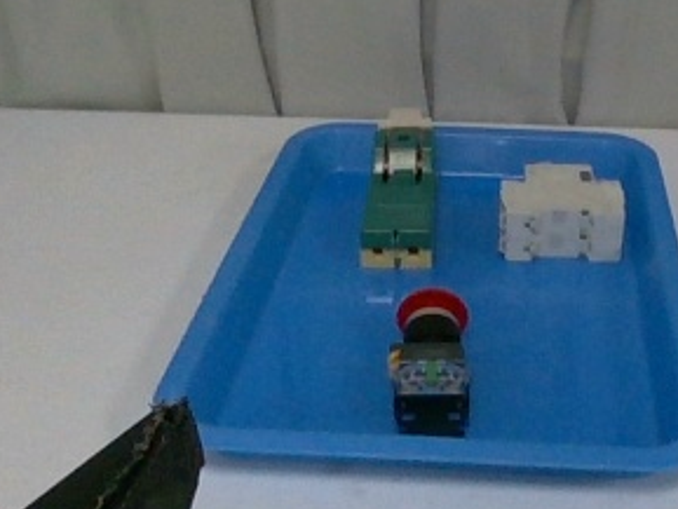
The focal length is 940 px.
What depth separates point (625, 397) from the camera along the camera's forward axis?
478 mm

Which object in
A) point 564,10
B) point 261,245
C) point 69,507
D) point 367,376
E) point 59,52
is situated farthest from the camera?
point 59,52

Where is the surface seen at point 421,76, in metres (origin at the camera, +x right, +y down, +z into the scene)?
(0.065, -0.140, 0.732)

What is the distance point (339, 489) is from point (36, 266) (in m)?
0.278

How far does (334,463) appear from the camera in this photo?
45.8 centimetres

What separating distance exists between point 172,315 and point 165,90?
0.270m

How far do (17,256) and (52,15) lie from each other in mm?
221

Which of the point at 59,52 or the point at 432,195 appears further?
the point at 59,52

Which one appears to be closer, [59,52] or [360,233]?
[360,233]

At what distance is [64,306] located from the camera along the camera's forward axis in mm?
585

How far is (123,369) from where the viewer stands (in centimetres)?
53.0

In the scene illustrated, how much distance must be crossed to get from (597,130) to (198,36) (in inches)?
12.69

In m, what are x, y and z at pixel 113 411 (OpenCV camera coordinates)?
(-0.113, 0.080, 0.503)

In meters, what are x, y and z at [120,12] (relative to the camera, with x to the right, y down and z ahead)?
(-0.165, -0.186, 0.743)

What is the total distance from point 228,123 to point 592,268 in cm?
34.6

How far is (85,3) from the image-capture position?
741 mm

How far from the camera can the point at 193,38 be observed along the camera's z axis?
0.742 meters

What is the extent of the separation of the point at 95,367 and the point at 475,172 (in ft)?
0.996

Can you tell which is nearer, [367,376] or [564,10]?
[367,376]

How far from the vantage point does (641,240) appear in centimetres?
57.0

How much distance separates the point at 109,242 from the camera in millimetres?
641

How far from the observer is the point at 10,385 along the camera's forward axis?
52.6cm

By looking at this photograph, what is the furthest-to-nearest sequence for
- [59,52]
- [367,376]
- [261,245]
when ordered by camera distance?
1. [59,52]
2. [261,245]
3. [367,376]
